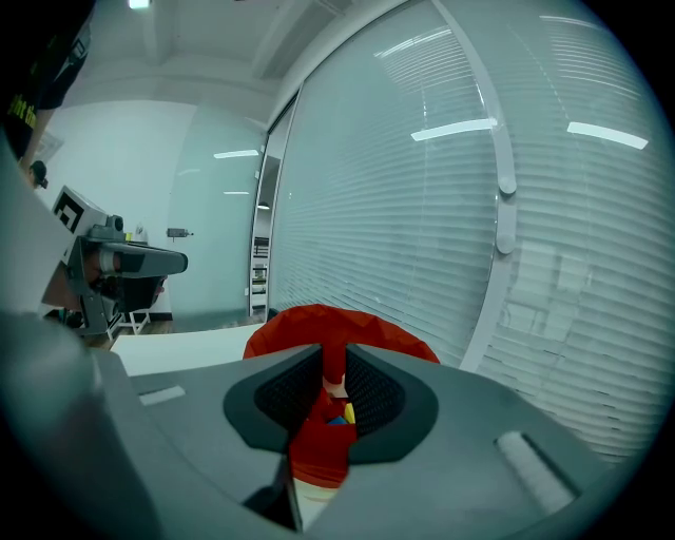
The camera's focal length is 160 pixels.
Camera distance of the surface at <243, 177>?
roughly 58.3 in
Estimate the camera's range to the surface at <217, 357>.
roughly 11.4 in
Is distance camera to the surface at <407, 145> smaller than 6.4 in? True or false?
false
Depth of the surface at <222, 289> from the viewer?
roughly 62.5 in
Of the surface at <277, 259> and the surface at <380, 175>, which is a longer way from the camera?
the surface at <277, 259>
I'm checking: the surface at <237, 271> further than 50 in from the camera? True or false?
true
